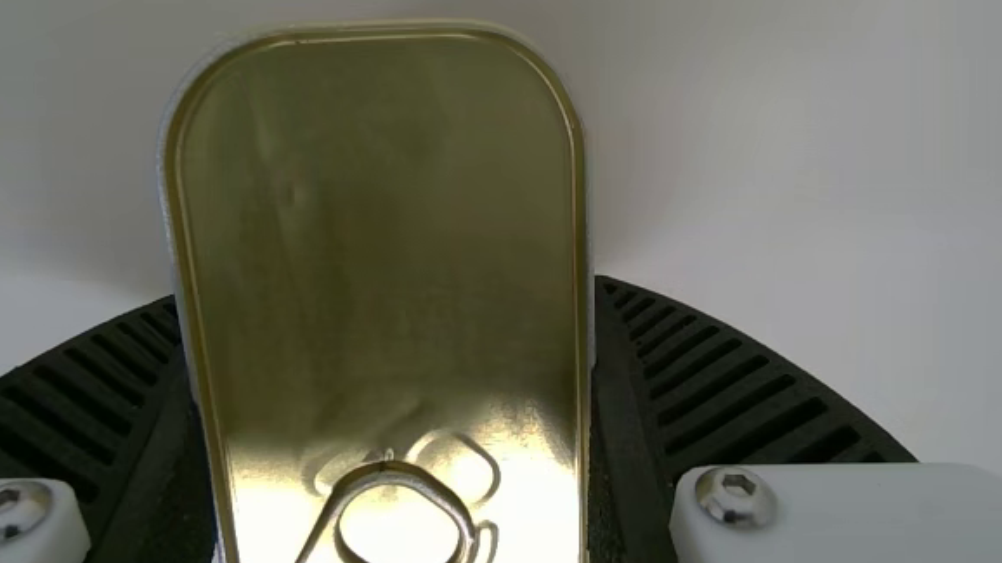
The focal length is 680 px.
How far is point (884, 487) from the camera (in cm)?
6.3
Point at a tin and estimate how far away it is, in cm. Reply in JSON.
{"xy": [377, 220], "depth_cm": 8.7}
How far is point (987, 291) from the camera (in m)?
0.161
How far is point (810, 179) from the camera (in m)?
0.149
